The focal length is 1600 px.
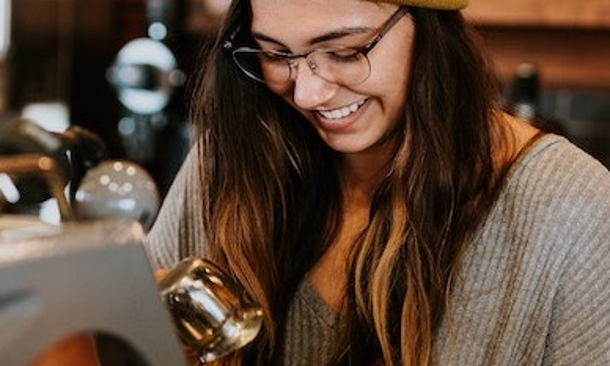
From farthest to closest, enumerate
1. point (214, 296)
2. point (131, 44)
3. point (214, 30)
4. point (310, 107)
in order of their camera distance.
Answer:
point (131, 44) → point (214, 30) → point (310, 107) → point (214, 296)

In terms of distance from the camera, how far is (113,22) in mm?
3895

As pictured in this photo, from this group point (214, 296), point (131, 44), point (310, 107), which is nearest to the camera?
point (214, 296)

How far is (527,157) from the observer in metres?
1.71

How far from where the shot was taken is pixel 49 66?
3.77 metres

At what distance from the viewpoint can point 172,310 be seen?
3.55 ft

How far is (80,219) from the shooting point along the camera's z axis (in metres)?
1.13

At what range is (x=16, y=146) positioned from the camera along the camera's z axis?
4.54 feet

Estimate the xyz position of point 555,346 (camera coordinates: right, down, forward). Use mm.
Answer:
(264, 172, 1674)

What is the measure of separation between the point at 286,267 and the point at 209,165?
15 centimetres

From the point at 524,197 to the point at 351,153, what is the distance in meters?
0.19

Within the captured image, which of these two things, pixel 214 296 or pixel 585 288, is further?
pixel 585 288

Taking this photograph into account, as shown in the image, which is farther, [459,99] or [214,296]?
[459,99]

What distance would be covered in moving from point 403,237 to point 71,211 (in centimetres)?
61

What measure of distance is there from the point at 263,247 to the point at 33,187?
594 millimetres

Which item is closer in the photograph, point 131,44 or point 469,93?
point 469,93

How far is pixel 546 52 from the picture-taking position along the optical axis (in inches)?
136

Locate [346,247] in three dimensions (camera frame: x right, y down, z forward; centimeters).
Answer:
(5, 7, 179)

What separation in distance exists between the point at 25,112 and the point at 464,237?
2187 mm

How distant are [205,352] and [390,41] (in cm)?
59

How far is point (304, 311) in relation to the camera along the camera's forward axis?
70.2 inches

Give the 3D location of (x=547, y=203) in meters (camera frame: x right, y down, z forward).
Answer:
(0.26, 0.02, 1.68)

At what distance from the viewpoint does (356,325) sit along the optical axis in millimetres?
1717
